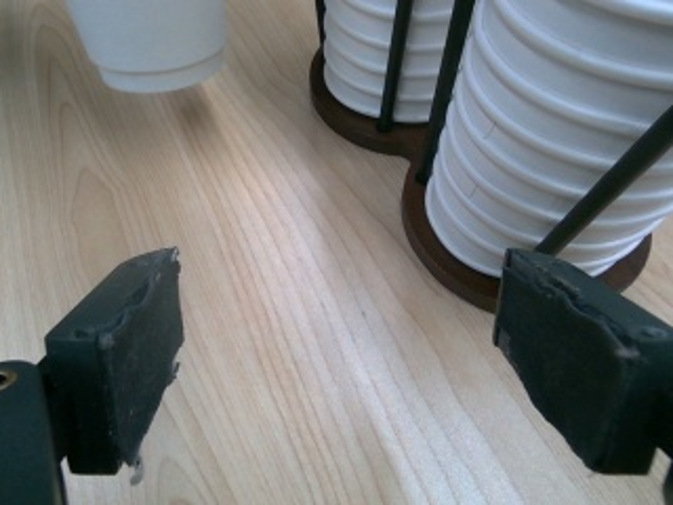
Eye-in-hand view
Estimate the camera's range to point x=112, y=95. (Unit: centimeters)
around 26.6 cm

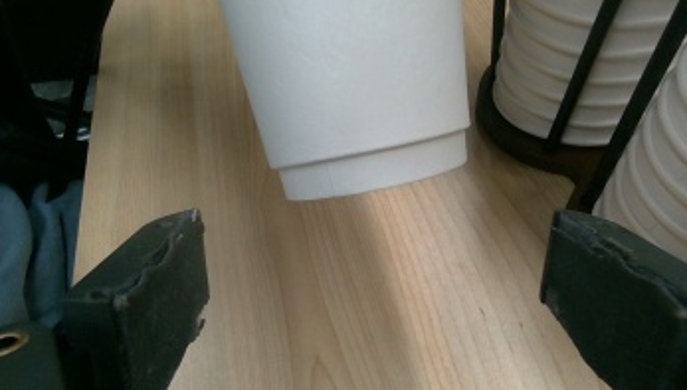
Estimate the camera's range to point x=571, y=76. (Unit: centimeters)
around 20.0 cm

